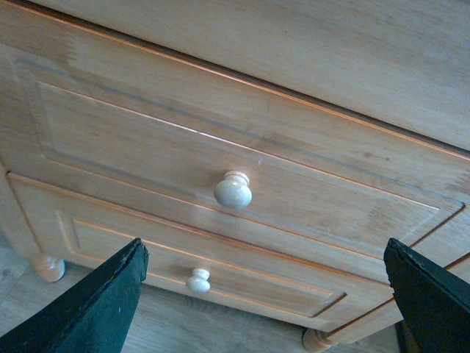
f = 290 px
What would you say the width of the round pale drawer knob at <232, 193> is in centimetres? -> roughly 2.3 cm
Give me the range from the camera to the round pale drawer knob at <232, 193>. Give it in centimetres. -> roughly 18.8 cm
